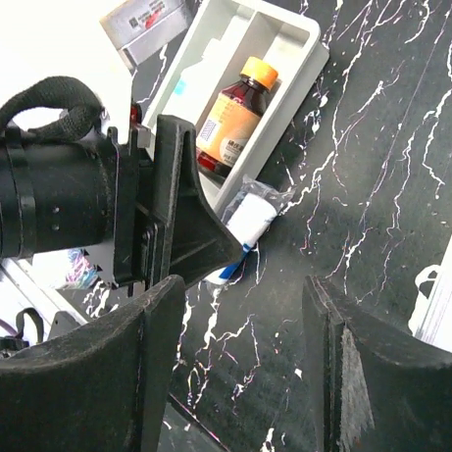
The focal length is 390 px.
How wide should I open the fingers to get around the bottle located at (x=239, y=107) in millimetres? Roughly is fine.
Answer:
around 38 mm
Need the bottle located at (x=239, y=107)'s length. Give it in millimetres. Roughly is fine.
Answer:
around 101 mm
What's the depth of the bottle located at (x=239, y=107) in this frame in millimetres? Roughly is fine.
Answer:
around 312 mm
